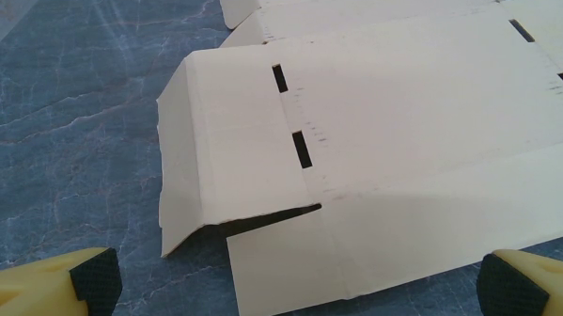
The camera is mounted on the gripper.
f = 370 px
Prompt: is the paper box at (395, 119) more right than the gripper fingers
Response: yes

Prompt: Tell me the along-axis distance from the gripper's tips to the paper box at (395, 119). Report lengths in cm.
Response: Approx. 9.4 centimeters.

